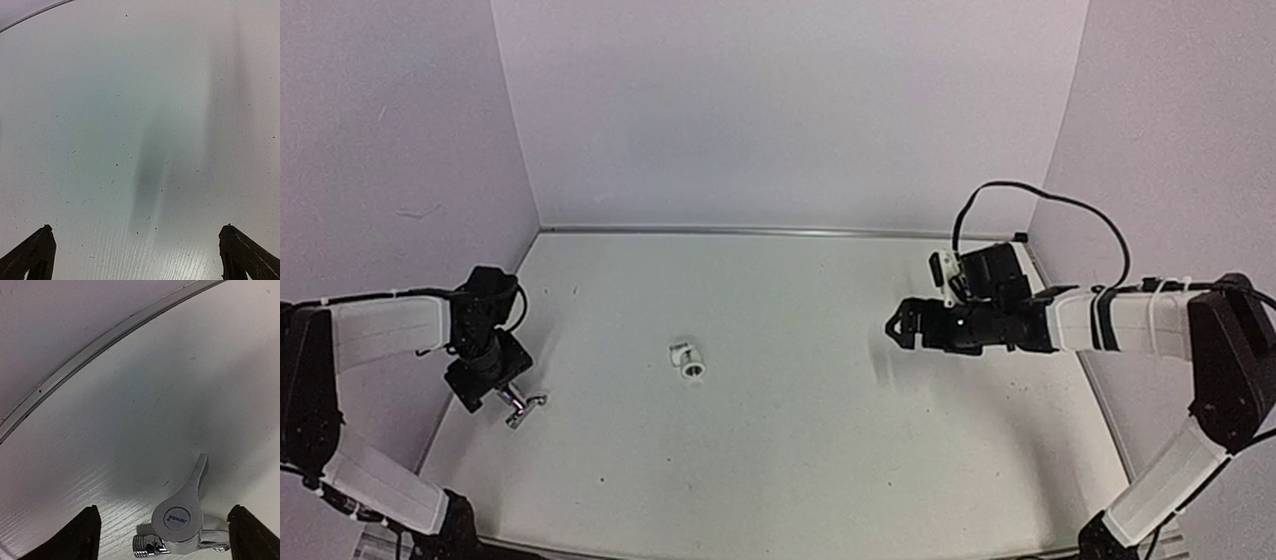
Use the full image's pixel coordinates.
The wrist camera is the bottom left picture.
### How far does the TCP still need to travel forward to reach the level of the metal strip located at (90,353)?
Projected onto the approach axis, the distance from the fingertips to the metal strip located at (90,353) comes to 0.098 metres.

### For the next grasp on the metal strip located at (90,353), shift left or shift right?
The side of the gripper that the metal strip located at (90,353) is on is the left.

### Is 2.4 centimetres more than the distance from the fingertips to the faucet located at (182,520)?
yes

